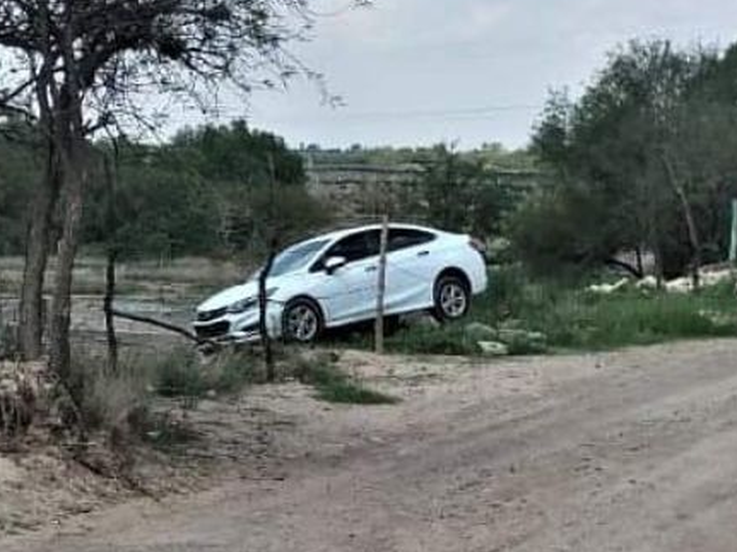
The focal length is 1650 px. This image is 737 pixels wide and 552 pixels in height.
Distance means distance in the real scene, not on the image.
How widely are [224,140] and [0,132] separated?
281 centimetres

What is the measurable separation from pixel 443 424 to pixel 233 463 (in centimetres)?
286

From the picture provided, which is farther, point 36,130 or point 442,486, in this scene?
point 36,130

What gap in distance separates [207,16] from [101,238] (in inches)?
226

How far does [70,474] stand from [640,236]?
105 feet

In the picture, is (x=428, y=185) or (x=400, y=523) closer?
(x=400, y=523)

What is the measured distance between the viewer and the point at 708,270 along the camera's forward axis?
118ft

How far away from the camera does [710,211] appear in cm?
4047

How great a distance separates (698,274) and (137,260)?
1393 cm

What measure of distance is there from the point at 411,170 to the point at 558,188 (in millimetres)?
6899

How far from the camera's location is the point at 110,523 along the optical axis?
9.98 meters

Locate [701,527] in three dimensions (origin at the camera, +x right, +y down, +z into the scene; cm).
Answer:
(197, 148, 992)

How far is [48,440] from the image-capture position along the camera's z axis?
11098 millimetres

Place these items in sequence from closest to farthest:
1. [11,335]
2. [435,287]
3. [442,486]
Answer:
[442,486]
[11,335]
[435,287]

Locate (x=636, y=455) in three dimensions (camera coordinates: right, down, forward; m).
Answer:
(2.02, 1.36, 12.65)

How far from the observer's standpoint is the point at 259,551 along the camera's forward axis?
30.1ft

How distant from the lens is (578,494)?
11000mm

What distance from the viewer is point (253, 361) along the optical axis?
18.0 meters

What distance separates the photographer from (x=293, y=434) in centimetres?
1404

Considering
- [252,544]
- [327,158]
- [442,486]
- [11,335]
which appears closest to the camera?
[252,544]

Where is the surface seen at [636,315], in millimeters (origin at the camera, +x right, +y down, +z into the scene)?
(3819, 559, 23836)

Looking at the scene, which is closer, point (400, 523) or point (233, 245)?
point (400, 523)

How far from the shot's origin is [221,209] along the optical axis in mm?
19437
